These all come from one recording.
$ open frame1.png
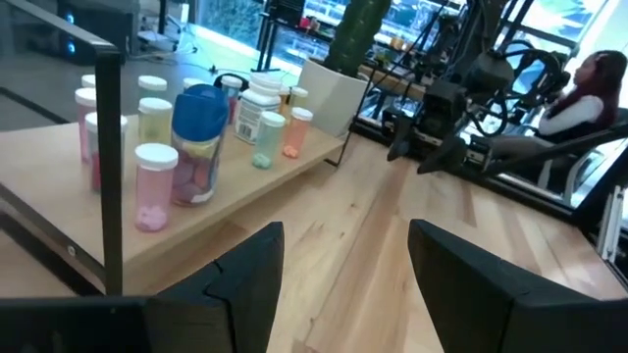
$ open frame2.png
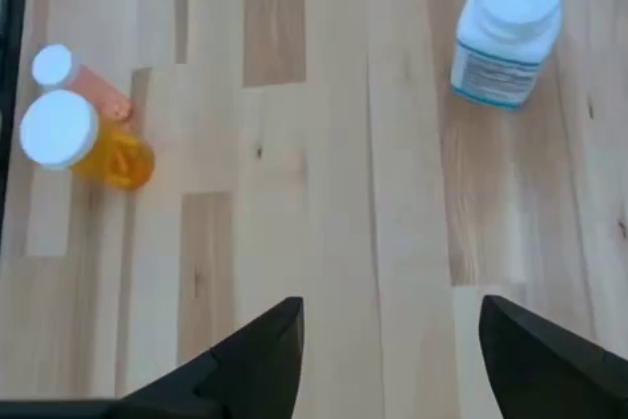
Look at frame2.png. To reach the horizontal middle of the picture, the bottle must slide left.
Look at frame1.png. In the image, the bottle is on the left.
